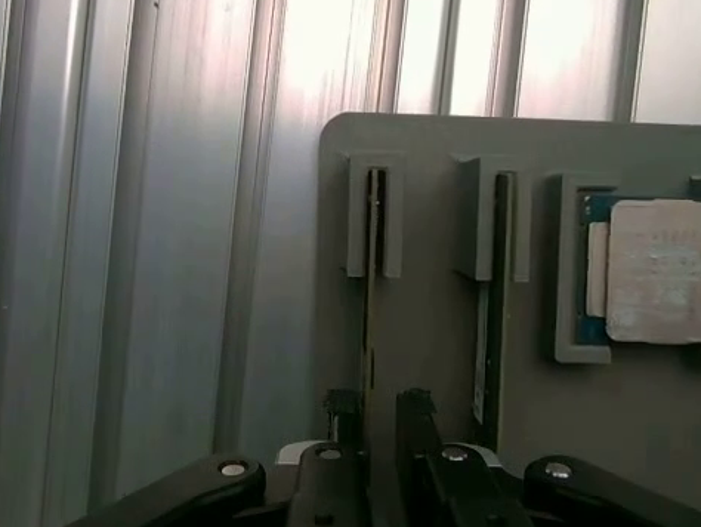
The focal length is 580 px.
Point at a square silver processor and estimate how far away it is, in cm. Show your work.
Position in the image: (675, 255)
Opposite edges: (672, 344), (678, 201)
Size in the image = √((678 - 672)² + (344 - 201)²) = 143 px
Real size ≈ 4.3 cm
Distance = focal length · real size / size in the image = 580 · 4.3 / 143 = 17.4 cm
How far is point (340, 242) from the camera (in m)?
0.186
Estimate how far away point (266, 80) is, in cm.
19.3
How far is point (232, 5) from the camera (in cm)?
19.1
